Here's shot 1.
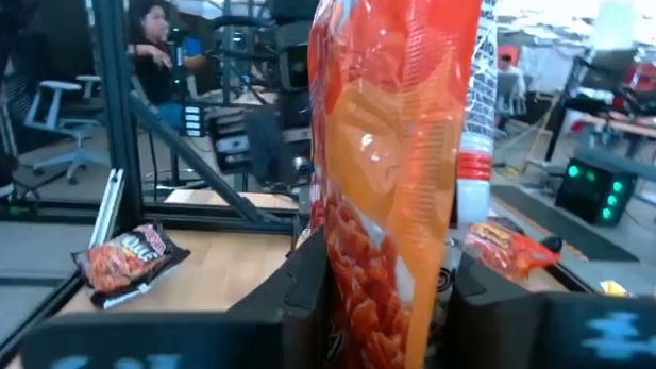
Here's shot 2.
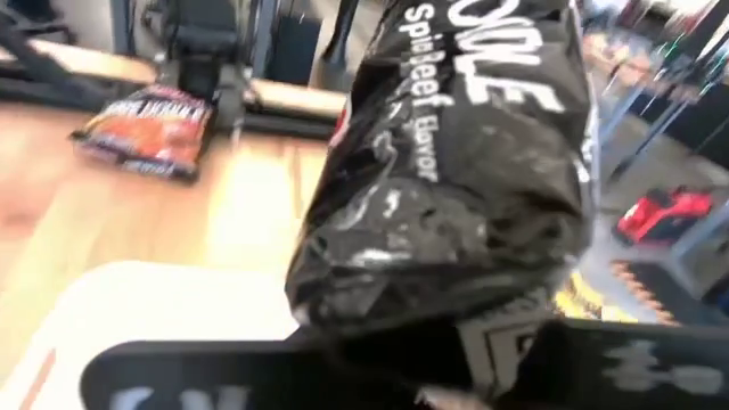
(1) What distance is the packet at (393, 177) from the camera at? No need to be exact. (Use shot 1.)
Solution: The image puts the packet at (393, 177) at a depth of 3 inches.
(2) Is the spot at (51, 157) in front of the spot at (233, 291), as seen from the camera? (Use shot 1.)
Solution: no
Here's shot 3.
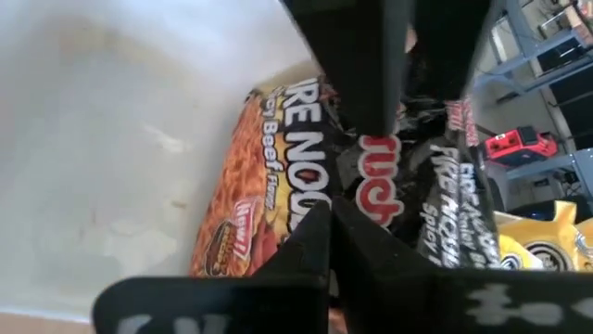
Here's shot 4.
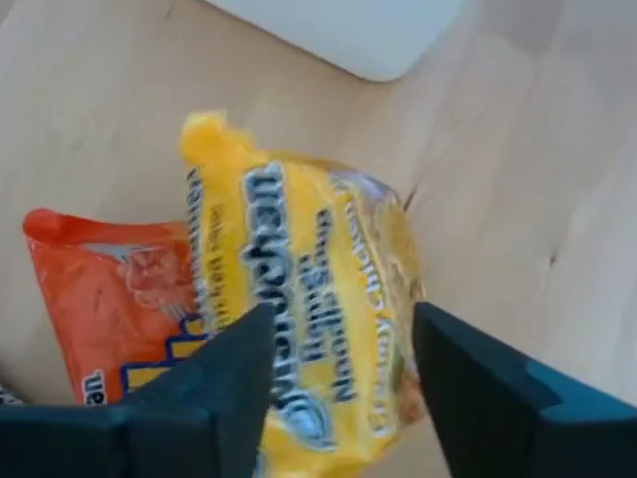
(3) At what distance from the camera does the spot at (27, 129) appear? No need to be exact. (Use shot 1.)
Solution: The spot at (27, 129) sits 111 inches from the camera.
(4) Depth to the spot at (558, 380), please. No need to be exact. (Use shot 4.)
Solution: The camera sees the spot at (558, 380) at a depth of 3 inches.
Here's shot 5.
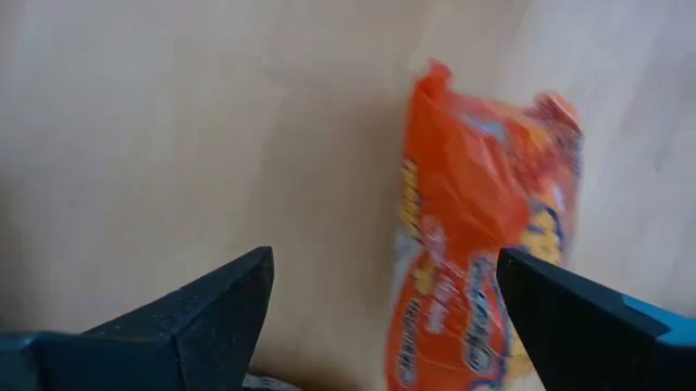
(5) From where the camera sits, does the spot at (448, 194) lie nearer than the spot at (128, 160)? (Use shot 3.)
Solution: yes
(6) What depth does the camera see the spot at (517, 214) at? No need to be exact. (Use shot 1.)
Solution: The distance from the camera to the spot at (517, 214) comes out to 115 inches.
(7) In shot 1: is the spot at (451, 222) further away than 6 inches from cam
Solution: no
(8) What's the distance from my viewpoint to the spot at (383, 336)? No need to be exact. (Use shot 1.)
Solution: Seen from the camera, the spot at (383, 336) lies at a depth of 3 inches.
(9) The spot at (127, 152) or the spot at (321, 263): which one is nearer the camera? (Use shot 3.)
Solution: From the camera's viewpoint, the closer of the spot at (127, 152) and the spot at (321, 263) is the spot at (321, 263).
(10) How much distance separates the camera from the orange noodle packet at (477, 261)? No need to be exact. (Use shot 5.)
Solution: By my estimate, the orange noodle packet at (477, 261) is 5 inches from the camera.
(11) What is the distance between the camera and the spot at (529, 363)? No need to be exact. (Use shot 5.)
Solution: Measured from the camera, the spot at (529, 363) is 5 inches away.
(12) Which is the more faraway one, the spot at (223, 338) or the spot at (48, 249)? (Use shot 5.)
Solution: Measured from the camera, the farther of the spot at (223, 338) and the spot at (48, 249) is the spot at (48, 249).
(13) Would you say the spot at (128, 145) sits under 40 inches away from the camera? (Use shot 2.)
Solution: yes
